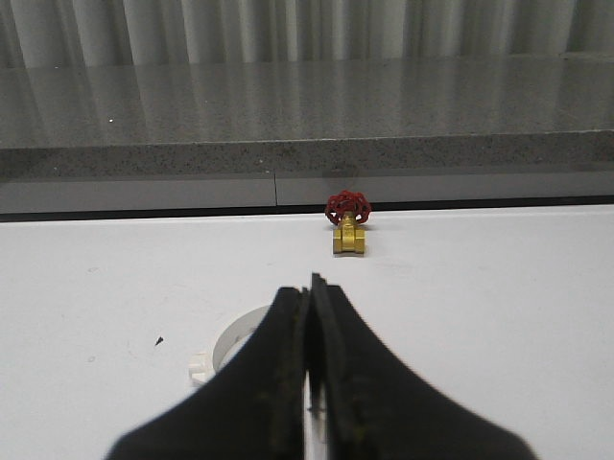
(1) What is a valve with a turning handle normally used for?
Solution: It is normally used to control or shut off the flow of a liquid or gas.
(2) Is the separation between the spot at pixel <342, 51> and the camera under 60 centimetres? Reply YES or NO.
Solution: NO
(3) The point at <200, 367> — depth? Roughly is fine. Say it as you would aloud.
Solution: thirty-six centimetres
(4) Estimate the true distance between the spot at pixel <342, 51> and the point at <200, 367>. Roughly is fine. Say it as you would aloud.
Solution: eighty-four centimetres
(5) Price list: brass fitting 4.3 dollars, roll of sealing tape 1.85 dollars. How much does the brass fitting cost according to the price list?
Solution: The brass fitting costs 4.3 dollars.
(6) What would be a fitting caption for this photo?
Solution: A dark gripper reaches over a white surface with a pale round object and a small valve-like fitting on it.
(7) How far does the spot at pixel <166, 343> lie from the point of view of this shot? Roughly is fine. Say it as you would aloud.
Solution: thirty-nine centimetres
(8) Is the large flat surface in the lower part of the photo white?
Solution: Yes, it's white.
